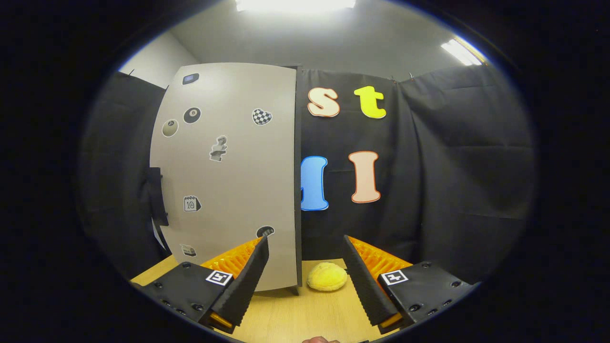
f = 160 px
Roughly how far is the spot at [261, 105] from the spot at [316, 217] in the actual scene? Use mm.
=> 622 millimetres.
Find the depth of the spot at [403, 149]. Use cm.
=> 73.1 centimetres.
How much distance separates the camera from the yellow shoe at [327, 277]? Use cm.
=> 48.9 centimetres.
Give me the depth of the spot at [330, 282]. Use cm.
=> 46.7 centimetres.
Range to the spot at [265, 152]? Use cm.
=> 31.1 centimetres.
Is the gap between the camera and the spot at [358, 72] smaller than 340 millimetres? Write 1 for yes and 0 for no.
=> 0
